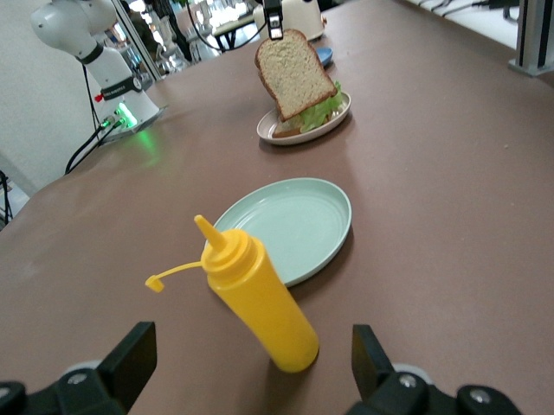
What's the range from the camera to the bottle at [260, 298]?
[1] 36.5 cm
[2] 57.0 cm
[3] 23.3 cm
3
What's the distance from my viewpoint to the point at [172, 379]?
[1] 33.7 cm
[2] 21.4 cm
1
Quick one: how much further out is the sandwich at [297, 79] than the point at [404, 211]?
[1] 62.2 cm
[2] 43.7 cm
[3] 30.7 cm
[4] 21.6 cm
4
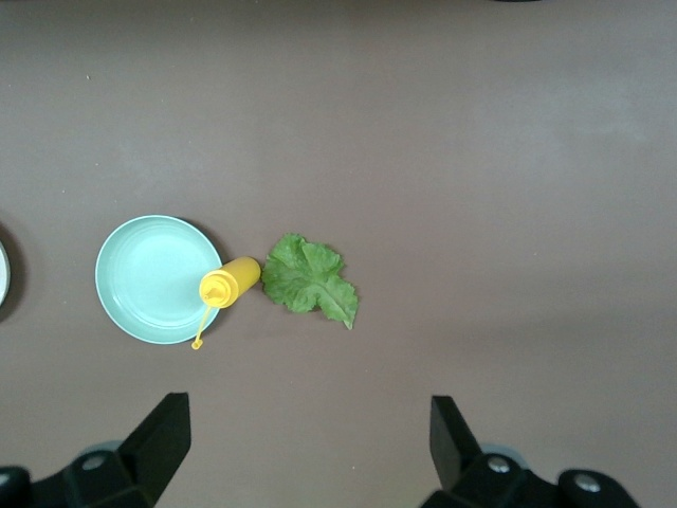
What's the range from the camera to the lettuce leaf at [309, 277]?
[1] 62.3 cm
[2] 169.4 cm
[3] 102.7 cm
1
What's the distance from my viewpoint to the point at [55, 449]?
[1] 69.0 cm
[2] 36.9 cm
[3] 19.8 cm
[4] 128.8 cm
1
